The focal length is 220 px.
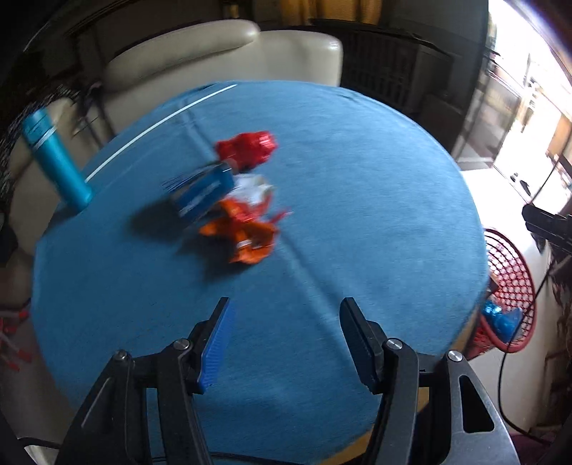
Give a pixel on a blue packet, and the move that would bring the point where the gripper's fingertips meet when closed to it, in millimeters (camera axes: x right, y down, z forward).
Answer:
(203, 191), offset (-84, -90, 81)

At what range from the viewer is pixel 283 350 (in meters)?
0.159

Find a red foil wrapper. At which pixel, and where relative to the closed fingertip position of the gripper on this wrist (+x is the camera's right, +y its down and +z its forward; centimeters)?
[248, 147], offset (-4.4, -15.4, 11.7)

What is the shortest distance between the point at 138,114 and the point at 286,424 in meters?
0.807

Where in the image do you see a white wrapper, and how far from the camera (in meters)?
[254,186], 0.234 meters

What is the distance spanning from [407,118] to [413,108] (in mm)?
1558

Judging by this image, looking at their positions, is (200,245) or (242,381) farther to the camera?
(200,245)

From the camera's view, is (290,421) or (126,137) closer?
(290,421)

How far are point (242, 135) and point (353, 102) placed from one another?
34.7 centimetres

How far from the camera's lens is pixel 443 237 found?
212 millimetres

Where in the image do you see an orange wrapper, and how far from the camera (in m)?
(246, 235), 0.194 m

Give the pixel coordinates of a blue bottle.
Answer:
(54, 158)

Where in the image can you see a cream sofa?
[214, 54]

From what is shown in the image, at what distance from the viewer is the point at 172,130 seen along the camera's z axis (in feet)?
1.250

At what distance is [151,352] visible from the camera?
0.153 m

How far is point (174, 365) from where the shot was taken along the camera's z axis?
2.41 inches

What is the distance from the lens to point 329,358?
154mm

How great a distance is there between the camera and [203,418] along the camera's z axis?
125mm

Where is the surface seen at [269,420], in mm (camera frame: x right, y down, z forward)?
(-13, 133, 127)

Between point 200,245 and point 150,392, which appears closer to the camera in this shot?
point 150,392

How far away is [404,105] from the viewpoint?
137.6cm

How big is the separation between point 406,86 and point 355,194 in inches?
71.98

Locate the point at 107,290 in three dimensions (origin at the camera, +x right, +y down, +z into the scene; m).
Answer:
(-0.204, 0.051, 0.186)
